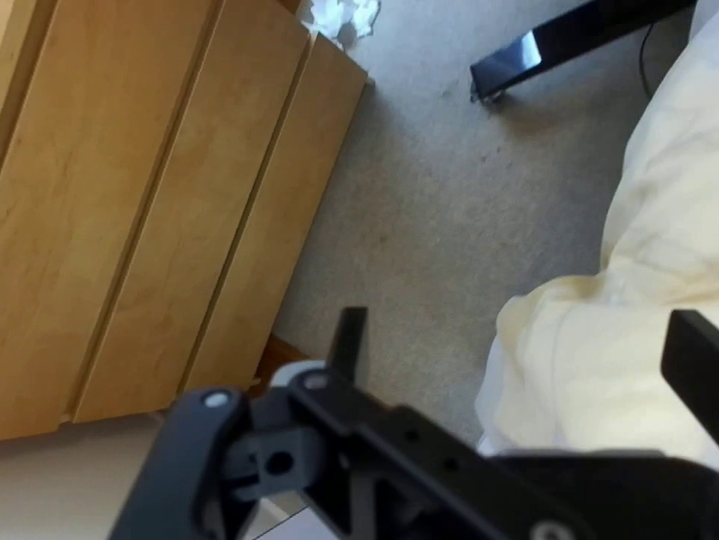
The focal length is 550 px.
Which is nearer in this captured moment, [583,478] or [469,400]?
[583,478]

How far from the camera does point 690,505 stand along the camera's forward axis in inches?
3.14

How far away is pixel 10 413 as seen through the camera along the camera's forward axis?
87.4 cm

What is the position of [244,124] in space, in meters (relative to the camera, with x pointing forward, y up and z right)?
(1.039, 0.269, -0.210)

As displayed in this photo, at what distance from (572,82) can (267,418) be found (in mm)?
1151

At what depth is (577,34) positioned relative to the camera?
101.7 centimetres

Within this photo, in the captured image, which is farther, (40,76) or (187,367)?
(187,367)

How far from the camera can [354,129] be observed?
132.8 centimetres

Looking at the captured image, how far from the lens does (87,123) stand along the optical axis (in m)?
0.804

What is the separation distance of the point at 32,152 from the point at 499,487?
0.838 metres

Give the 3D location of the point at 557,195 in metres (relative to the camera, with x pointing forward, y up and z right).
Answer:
(1.092, 0.153, 0.405)

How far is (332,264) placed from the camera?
4.349 ft

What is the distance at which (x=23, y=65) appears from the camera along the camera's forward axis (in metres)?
0.716

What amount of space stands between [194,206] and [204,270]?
136mm

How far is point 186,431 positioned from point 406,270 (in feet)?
3.758

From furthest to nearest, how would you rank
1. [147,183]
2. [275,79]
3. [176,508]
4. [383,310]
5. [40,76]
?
[383,310] → [275,79] → [147,183] → [40,76] → [176,508]

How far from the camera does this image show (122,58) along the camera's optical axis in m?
0.812

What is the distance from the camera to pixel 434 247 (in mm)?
1211

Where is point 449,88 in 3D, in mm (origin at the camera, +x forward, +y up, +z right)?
(1223, 407, 202)

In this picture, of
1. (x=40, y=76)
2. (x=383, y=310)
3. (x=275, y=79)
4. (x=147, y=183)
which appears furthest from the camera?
(x=383, y=310)

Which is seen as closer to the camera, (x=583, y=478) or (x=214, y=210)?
(x=583, y=478)

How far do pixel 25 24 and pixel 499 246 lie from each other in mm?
860

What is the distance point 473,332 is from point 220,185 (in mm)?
590
